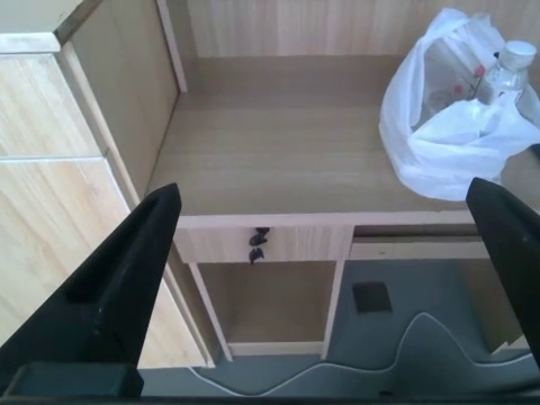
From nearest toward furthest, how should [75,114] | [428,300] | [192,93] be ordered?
[75,114], [192,93], [428,300]

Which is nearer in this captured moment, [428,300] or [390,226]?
[390,226]

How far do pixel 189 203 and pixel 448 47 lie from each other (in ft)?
1.618

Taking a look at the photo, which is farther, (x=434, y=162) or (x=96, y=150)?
(x=434, y=162)

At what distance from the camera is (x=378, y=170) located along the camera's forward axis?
21.72 inches

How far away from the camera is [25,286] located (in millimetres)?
626

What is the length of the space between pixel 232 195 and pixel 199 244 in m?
0.098

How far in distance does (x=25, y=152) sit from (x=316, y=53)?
1.822 ft

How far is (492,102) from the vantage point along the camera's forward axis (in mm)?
438

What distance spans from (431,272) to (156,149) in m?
0.891

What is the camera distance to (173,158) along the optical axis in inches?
22.85

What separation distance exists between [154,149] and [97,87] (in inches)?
6.71

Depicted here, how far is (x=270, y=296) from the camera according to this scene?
97.7cm

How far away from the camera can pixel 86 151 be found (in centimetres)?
42.5

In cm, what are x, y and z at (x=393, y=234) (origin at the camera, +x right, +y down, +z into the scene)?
(19.6, 5.2, 58.0)

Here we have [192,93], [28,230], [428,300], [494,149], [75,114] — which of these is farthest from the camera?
[428,300]

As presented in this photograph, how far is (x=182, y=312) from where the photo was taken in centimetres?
71.5

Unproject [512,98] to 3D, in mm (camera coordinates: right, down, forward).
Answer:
(309, -133, 459)

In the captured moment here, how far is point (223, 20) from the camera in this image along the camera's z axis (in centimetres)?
71.5

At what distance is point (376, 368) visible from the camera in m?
0.948

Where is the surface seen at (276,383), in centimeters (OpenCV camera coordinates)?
(1.7, 46.6, 94.3)

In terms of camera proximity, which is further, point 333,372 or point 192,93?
point 333,372

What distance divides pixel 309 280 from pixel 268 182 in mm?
529
